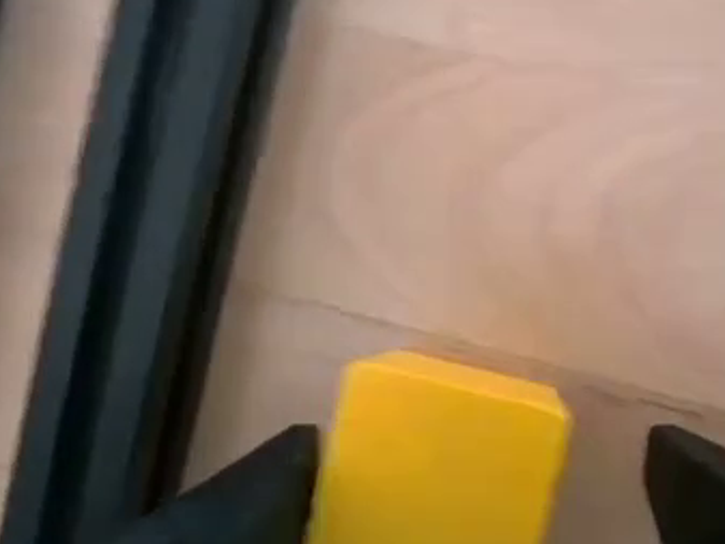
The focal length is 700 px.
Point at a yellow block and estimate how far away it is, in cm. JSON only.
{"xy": [444, 487], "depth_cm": 8.8}
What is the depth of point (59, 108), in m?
0.125
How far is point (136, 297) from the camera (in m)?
0.106
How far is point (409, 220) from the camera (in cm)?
11.5
